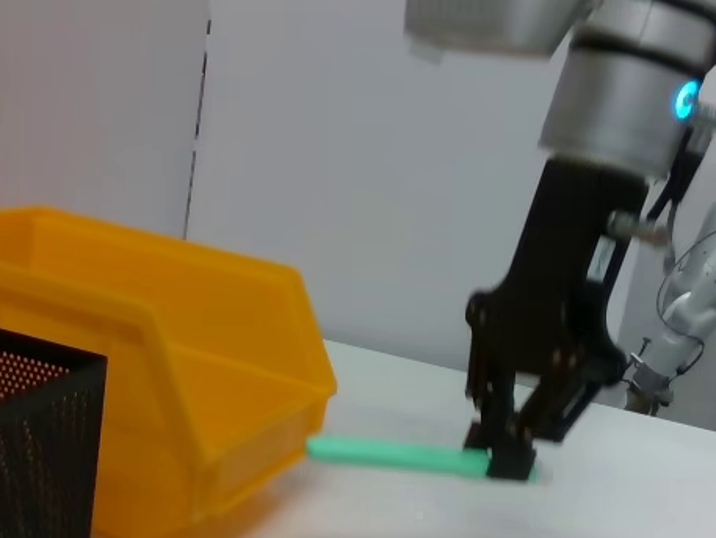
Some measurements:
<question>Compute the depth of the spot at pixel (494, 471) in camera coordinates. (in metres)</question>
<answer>The spot at pixel (494, 471) sits about 0.444 m away.</answer>
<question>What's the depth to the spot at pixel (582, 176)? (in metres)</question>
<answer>It's 0.396 m away.</answer>
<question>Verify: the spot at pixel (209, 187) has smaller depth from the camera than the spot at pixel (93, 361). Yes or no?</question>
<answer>no</answer>
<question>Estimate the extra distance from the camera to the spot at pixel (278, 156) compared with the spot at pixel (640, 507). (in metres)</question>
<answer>About 0.264 m.</answer>
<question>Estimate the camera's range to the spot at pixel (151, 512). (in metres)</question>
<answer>Roughly 0.427 m from the viewpoint.</answer>
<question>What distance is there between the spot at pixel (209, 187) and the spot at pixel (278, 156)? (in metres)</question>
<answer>My estimate is 0.072 m.</answer>
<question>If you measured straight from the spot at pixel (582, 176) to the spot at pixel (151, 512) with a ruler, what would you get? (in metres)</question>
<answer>Straight line: 0.239 m.</answer>
